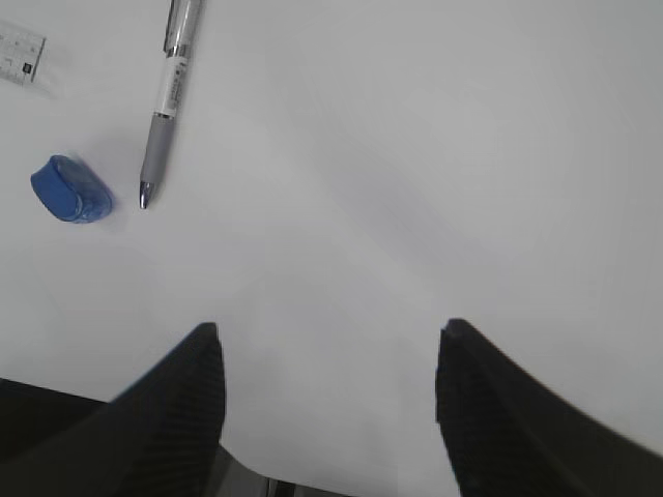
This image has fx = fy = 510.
**Question:** Lateral shift needed to align the end effector with the blue sharpener located at column 69, row 189 (centimeters)? Digits only. Positive means right.
**Answer:** -13.3

**Question:** Would the hand remain short of the blue sharpener located at column 69, row 189 following a 30 cm forward move along its axis?
**Answer:** no

